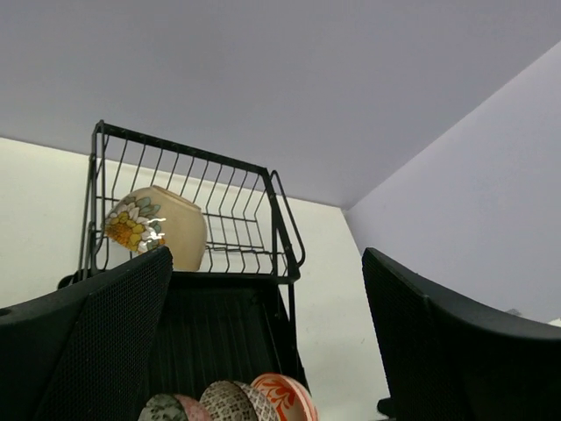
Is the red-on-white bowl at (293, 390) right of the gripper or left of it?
right
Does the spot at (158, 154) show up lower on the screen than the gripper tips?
no
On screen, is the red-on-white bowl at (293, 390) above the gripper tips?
no
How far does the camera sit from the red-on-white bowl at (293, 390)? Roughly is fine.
396 millimeters
